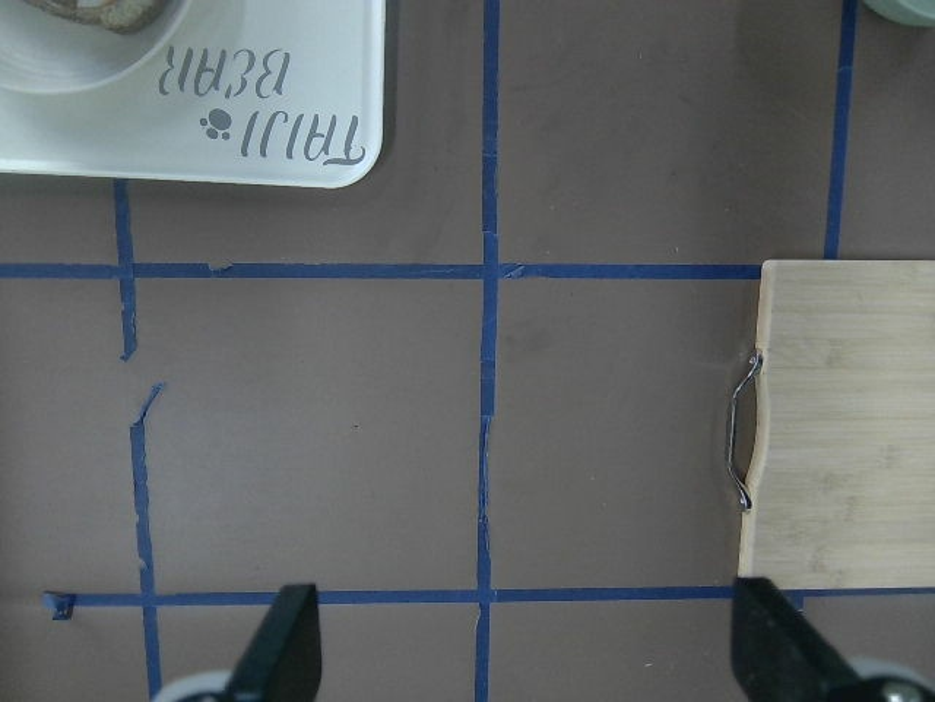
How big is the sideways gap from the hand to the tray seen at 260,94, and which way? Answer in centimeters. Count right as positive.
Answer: -14.8
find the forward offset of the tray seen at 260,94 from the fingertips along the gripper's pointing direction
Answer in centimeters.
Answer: 30.0
